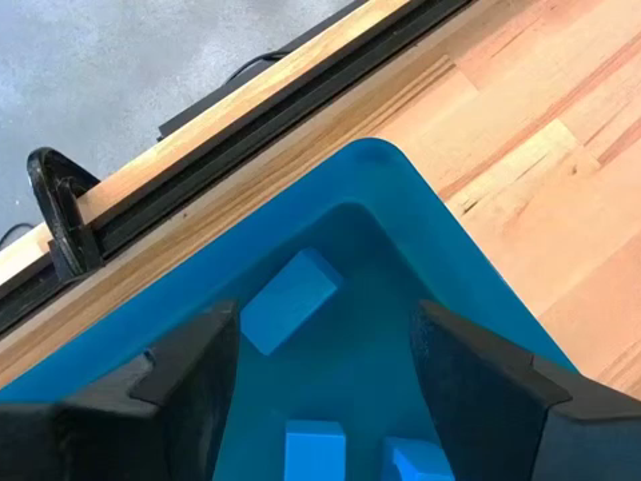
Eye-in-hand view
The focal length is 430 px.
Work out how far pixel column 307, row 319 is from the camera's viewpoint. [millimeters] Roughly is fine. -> 248 mm
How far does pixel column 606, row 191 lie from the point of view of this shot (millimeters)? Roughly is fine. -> 289 mm
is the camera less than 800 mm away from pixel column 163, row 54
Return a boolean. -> false
